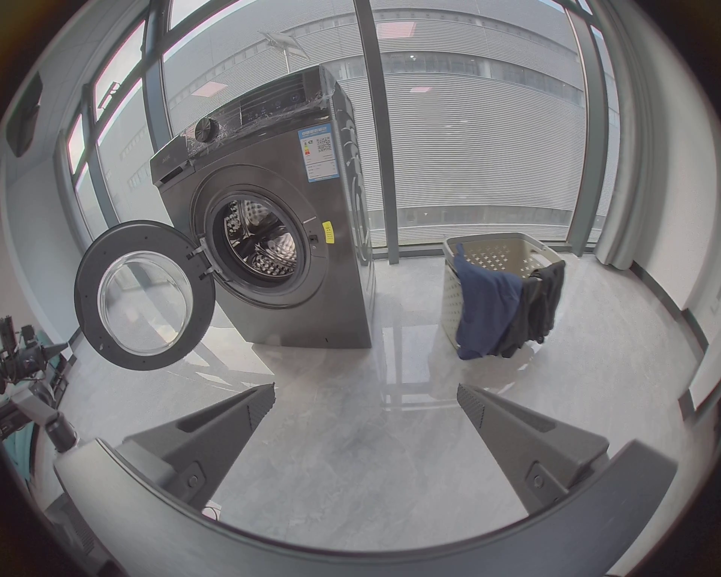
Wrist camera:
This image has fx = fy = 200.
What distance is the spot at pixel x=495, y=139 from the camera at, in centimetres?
81 cm
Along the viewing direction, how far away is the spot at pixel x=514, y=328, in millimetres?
470 mm
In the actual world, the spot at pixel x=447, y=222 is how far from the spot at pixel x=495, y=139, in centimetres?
60 cm
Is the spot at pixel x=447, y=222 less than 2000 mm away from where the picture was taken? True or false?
true
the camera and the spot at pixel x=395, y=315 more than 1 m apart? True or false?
false
